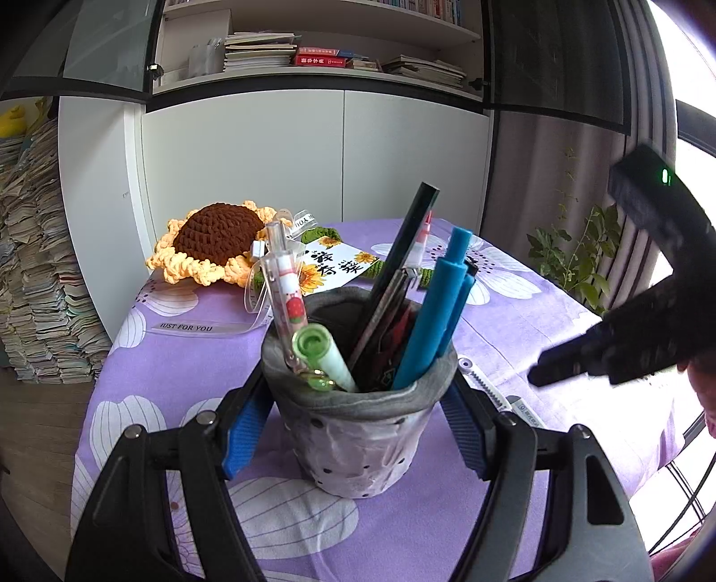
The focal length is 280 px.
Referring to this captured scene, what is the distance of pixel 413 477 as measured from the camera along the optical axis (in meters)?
0.13

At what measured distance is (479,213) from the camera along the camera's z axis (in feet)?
2.98

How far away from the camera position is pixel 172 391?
171mm

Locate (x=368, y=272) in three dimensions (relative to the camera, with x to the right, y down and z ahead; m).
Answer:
(0.011, -0.023, 0.318)

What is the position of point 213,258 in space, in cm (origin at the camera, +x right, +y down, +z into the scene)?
(-17.2, -4.0, 28.8)

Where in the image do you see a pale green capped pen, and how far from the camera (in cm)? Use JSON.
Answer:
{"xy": [321, 354], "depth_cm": 7.8}

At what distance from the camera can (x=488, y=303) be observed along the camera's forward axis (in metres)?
0.30

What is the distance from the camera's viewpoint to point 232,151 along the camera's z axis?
1.754ft

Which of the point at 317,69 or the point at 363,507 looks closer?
the point at 363,507

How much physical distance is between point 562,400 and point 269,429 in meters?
0.23

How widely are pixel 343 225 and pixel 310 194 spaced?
0.751 feet

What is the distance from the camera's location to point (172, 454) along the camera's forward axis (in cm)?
5.9

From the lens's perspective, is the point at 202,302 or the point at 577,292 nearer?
the point at 202,302

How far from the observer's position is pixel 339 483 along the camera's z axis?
106 millimetres

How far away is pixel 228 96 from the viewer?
0.46m

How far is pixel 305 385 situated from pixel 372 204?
72.4 centimetres

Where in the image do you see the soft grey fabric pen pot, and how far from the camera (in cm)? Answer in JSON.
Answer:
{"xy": [362, 430], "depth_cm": 7.5}

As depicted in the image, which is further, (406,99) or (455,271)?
(406,99)

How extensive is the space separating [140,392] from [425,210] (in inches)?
9.51
